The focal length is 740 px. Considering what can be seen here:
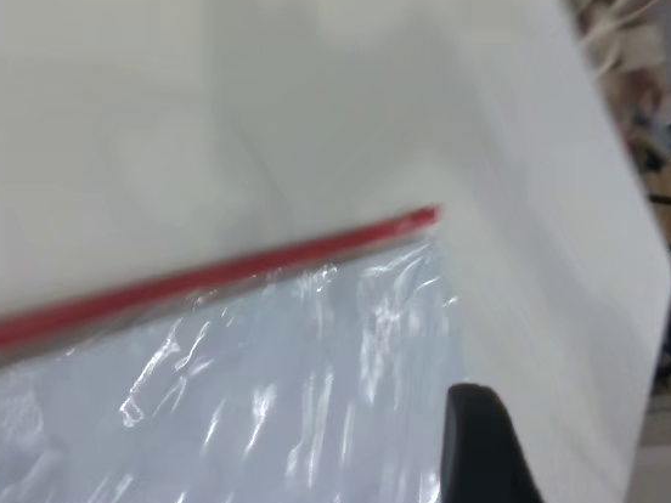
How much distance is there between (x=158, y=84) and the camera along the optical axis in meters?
0.320

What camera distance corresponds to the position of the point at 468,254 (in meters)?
0.489

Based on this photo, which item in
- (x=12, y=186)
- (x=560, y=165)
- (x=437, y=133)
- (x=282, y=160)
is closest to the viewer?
(x=12, y=186)

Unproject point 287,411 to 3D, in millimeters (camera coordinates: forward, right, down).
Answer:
(336, -22, 73)

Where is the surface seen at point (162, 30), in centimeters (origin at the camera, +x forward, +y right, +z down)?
(32.8, -7.6, -9.6)

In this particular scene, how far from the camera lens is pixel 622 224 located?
744mm

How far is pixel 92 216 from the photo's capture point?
0.932ft

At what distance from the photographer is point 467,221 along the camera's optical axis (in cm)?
49.8

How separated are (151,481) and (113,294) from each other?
72 millimetres

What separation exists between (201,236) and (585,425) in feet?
1.236

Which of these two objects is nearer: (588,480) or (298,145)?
(298,145)

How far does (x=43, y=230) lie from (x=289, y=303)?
0.124 metres

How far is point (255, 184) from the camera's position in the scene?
1.157 ft

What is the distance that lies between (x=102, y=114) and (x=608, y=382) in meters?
0.485

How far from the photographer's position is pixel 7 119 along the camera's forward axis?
26.6cm

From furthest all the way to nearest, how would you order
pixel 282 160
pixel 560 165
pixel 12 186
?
pixel 560 165 → pixel 282 160 → pixel 12 186

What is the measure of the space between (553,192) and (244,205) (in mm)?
356

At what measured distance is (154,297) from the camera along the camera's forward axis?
297 millimetres

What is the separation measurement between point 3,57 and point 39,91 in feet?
0.054

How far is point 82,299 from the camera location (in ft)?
0.895

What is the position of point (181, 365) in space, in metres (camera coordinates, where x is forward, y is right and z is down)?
(0.299, -0.062, 0.046)

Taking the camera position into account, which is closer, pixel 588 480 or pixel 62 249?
pixel 62 249

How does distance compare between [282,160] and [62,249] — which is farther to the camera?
[282,160]
